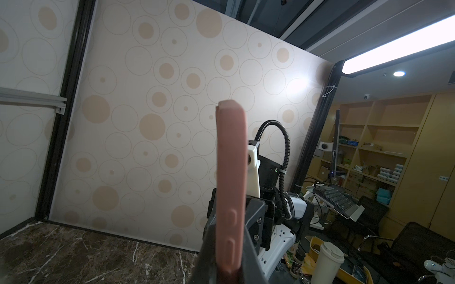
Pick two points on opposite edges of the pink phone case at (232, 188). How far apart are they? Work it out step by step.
Physical span: about 1.1 cm
Edges: (217, 188), (245, 188)
Span in the image = 245 - 217 = 28 px
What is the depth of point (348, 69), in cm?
63.0
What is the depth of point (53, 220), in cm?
66.9
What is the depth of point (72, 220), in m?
0.678
